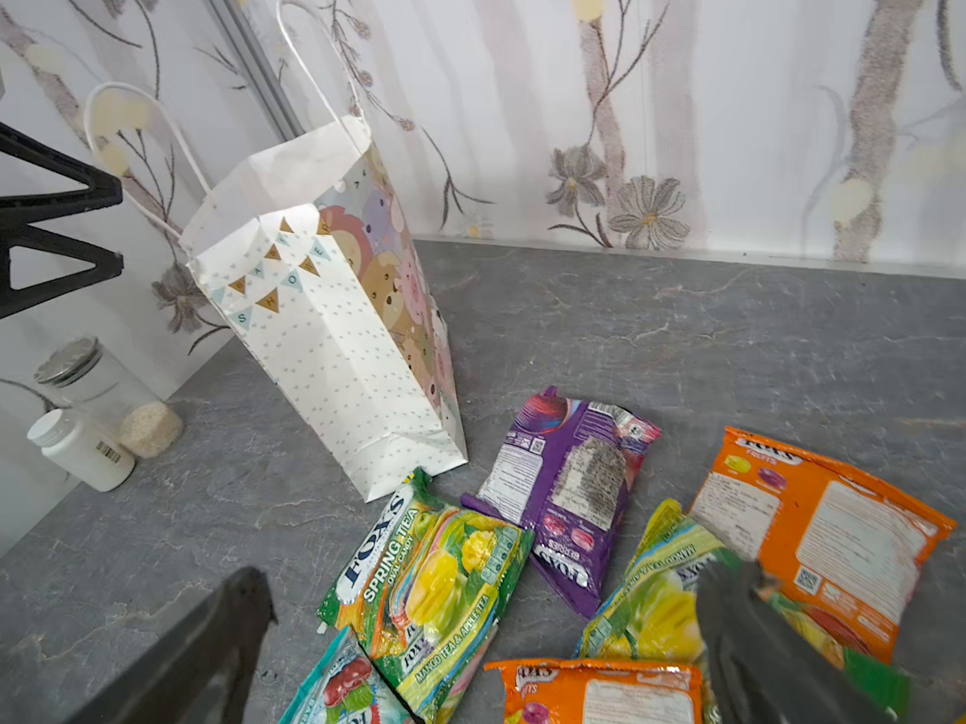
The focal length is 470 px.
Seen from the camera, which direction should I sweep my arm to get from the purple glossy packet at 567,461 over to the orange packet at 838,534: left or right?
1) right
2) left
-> 1) right
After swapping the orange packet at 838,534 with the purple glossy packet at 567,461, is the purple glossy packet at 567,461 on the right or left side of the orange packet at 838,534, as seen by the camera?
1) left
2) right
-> 2) right
